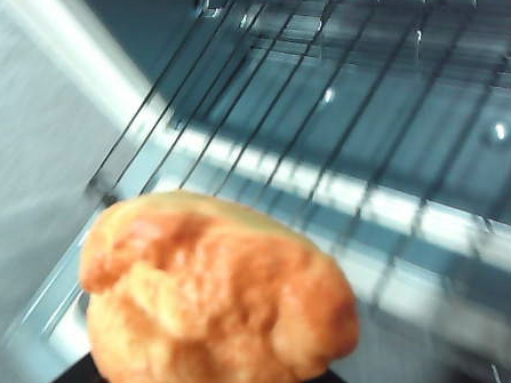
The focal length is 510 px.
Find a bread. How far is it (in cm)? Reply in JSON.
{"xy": [214, 349], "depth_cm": 8.2}
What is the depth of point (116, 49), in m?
0.30
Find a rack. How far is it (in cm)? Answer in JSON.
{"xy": [368, 122], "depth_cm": 29.6}
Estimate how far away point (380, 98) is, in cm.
30.0
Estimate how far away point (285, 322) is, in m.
0.08
